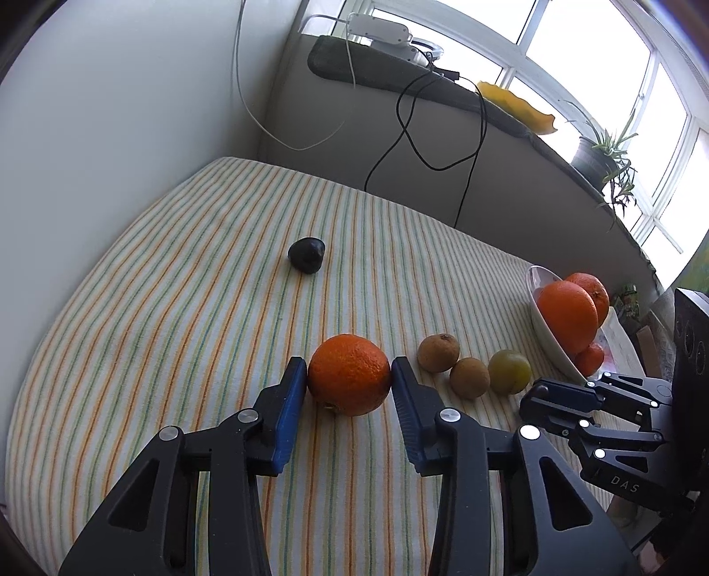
- depth of the loose orange seen at (349, 375): 10.5 cm
- distance camera to the point at (334, 413): 12.4 cm
- distance from camera to the point at (400, 391): 9.7 cm
- point-to-point distance the loose orange seen at (349, 375)–the point at (254, 382): 5.0 cm
- the point at (254, 382) z-depth: 12.1 cm
- the point at (162, 202) distance to camera: 18.6 cm
- real distance the point at (546, 385) to the point at (162, 202): 33.8 cm
